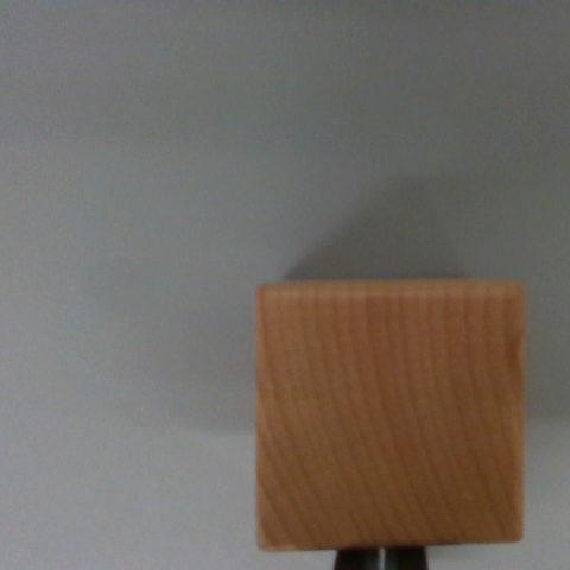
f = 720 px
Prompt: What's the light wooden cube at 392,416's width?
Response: roughly 4.4cm

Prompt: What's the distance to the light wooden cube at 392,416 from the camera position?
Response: roughly 11.9cm

